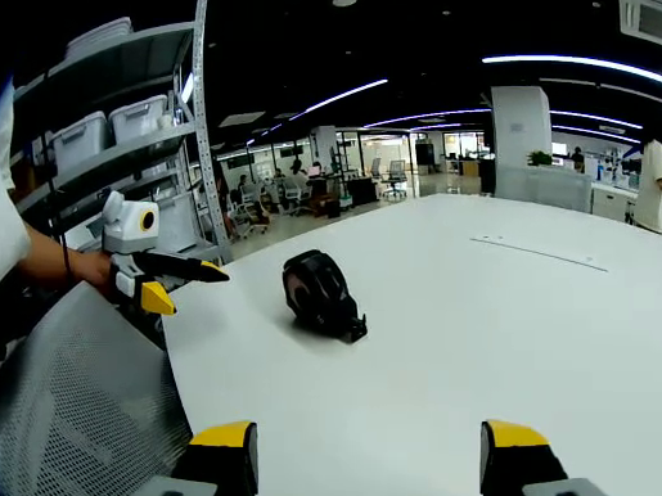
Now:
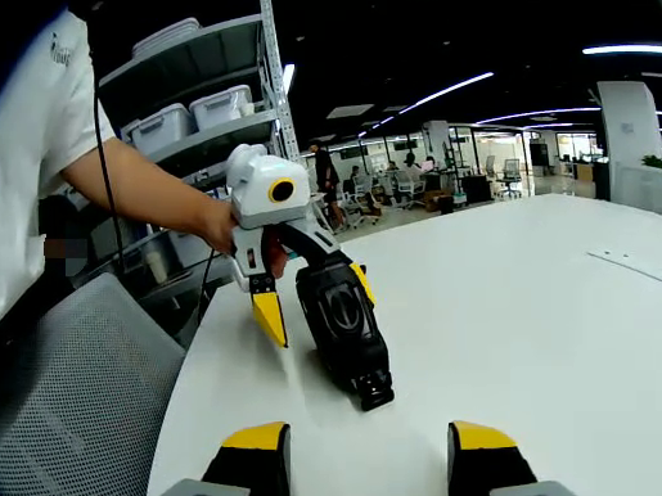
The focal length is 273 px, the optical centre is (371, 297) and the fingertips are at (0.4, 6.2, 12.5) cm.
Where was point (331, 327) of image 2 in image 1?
[324, 293]
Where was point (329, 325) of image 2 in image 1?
[324, 292]
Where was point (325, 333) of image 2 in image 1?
[318, 299]
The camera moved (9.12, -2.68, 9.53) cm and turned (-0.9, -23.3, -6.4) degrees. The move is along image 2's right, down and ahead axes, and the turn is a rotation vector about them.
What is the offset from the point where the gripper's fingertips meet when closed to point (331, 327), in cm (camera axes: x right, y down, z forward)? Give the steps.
Match in image 1: (324, 293)
Lens distortion: small
Without the rotation = (324, 293) rotated by (0.9, 23.3, 6.4) degrees = (437, 290)
Parallax in x = 437 - 331 = 106 px
Pixels from centre = 437 - 371 = 66 px
Depth = (focal length * move right - pixels from centre * move ahead) / parallax = (273 * 9.12 - 66 * 9.53) / 106 = (2489.76 - 628.98) / 106 = 1860.78 / 106 = 17.6 cm
Right of the camera = (x - centre x) * depth / focal length = (331 - 371) * 17.6 / 273 = -2.6 cm
Down from the camera = (y - centre y) * depth / focal length = (327 - 297) * 17.6 / 273 = 1.9 cm
Offset = (right, down, depth) - fingertips = (-2.6, 1.9, 17.6) - (0.4, 6.2, 12.5) = (-3.0, -4.3, 5.1) cm
Between the fingers? no
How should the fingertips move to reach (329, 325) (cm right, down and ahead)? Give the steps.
Match in image 1: (324, 292)
Lens distortion: small
Without the rotation = (324, 292) rotated by (0.9, 23.3, 6.4) degrees = (438, 289)
Parallax in x = 438 - 329 = 109 px
Pixels from centre = 438 - 371 = 67 px
Depth = (focal length * move right - pixels from centre * move ahead) / parallax = (273 * 9.12 - 67 * 9.53) / 109 = (2489.76 - 638.51) / 109 = 1851.25 / 109 = 17.0 cm
Right of the camera = (x - centre x) * depth / focal length = (329 - 371) * 17.0 / 273 = -2.6 cm
Down from the camera = (y - centre y) * depth / focal length = (325 - 297) * 17.0 / 273 = 1.7 cm
Offset = (right, down, depth) - fingertips = (-2.6, 1.7, 17.0) - (0.4, 6.2, 12.5) = (-3.0, -4.5, 4.5) cm
Between the fingers? no
